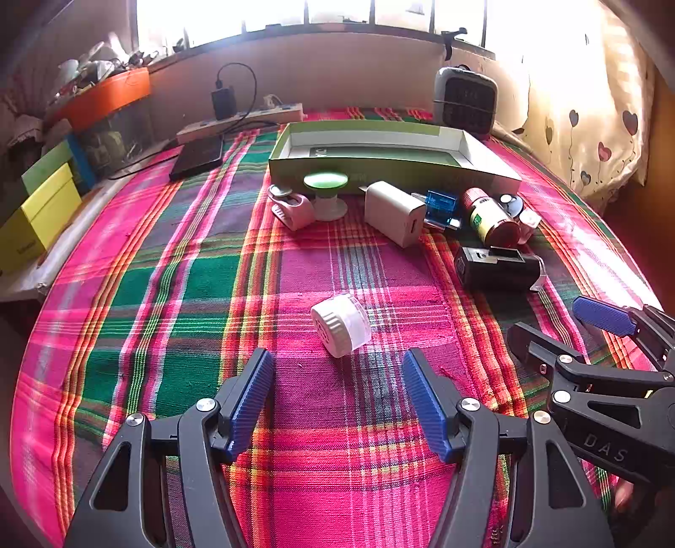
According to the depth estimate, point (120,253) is 18.3 cm from the camera.
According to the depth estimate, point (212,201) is 22.6 cm from the camera.
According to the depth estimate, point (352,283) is 15.6 cm from the camera.
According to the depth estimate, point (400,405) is 10.9 cm from the camera.
